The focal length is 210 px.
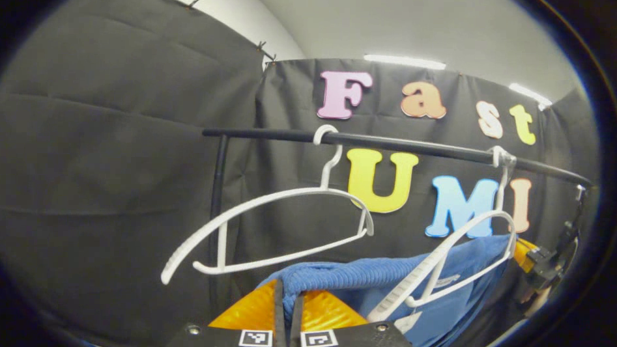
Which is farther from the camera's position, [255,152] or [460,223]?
[255,152]

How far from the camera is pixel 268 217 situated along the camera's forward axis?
1053mm

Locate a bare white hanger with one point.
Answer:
(273,220)

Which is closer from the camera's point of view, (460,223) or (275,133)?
(275,133)

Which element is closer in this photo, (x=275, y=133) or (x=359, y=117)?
(x=275, y=133)

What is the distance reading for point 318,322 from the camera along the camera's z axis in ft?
0.237

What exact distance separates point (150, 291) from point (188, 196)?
55.6 centimetres

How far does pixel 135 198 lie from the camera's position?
0.577m

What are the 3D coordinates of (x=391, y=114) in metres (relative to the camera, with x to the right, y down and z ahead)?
(0.469, -0.370, 1.056)

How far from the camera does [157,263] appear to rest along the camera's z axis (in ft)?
2.063

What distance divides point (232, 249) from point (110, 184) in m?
0.754

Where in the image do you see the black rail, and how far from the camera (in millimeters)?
[404,144], 308 millimeters

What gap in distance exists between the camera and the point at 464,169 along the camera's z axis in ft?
2.752

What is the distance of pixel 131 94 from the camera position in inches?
21.10

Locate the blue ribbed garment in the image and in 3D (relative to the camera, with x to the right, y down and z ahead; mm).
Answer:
[391,280], at (61, 85, 122)

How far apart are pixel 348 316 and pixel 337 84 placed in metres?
1.303

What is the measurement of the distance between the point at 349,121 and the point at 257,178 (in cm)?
63.0

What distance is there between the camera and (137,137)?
589mm

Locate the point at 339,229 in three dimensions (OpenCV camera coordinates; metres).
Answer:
(0.152, 0.299, 0.942)

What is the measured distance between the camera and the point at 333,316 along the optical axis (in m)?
0.077
